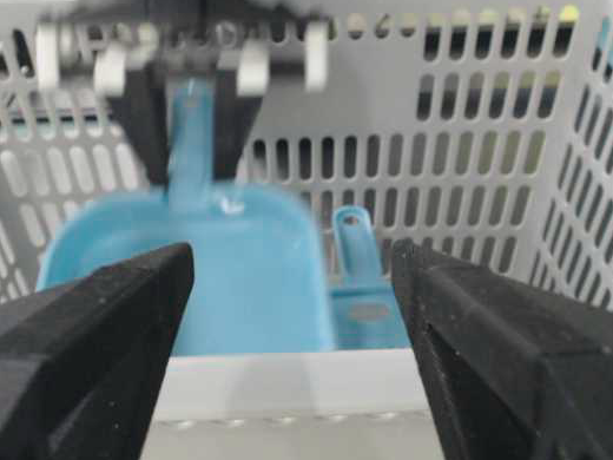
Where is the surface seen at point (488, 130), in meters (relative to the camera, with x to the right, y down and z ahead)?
(0.112, -0.061, 0.476)

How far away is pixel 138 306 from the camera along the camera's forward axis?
0.122 meters

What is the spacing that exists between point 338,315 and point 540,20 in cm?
20.6

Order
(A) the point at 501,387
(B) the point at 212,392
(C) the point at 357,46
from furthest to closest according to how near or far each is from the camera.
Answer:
1. (C) the point at 357,46
2. (B) the point at 212,392
3. (A) the point at 501,387

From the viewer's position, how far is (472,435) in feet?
0.394

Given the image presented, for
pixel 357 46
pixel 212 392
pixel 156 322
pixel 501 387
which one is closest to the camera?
pixel 501 387

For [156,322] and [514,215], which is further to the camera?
[514,215]

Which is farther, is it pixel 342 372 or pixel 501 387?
pixel 342 372

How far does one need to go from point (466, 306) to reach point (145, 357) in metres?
0.056

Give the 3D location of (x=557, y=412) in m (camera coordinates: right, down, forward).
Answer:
(0.027, 0.020, 0.084)

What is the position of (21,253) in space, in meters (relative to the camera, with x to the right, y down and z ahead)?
(-0.190, 0.015, 0.506)

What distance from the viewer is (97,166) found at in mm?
488

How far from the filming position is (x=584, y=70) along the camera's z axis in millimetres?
448

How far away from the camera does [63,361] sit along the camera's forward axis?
0.092m

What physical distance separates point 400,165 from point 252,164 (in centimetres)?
9.5

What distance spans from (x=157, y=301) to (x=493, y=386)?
60mm

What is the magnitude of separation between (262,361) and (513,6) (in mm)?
308

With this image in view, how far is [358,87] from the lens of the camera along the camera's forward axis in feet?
1.512

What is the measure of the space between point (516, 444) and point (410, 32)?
14.34 inches

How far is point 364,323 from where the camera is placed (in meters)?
0.414

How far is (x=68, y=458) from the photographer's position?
11.4 cm

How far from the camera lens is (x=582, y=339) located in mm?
92

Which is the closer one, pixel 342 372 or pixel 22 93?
pixel 342 372
